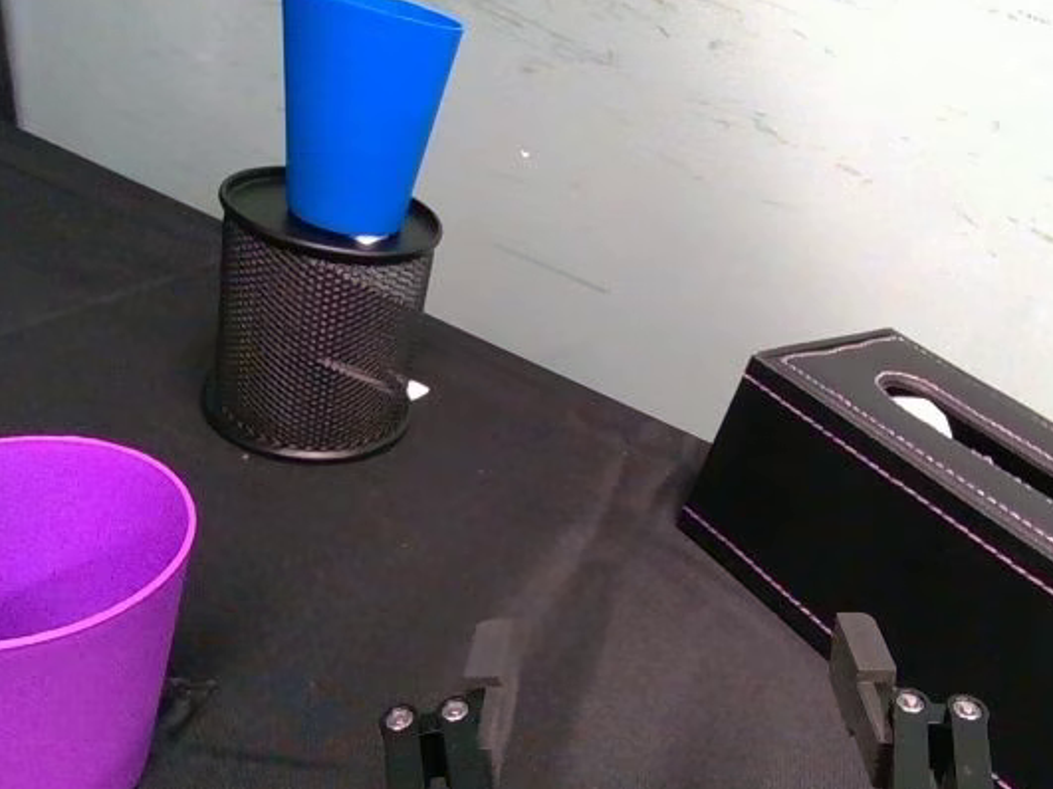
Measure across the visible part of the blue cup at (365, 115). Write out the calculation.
True size: about 5.1 cm
Opposite edges: (285, 91), (429, 134)
Size in the image = sqrt((429 - 285)^2 + (134 - 91)^2) = 150 px
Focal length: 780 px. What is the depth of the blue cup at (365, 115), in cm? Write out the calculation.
Distance from the camera = focal length * true size / size in the image = 780 * 5.1 / 150 = 26.5 cm
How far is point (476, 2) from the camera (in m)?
0.67
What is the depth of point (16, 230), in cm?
41.1
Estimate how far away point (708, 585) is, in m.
0.34
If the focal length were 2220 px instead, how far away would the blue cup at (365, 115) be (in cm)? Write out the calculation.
Distance from the camera = focal length * true size / size in the image = 2220 * 5.1 / 150 = 75.5 cm
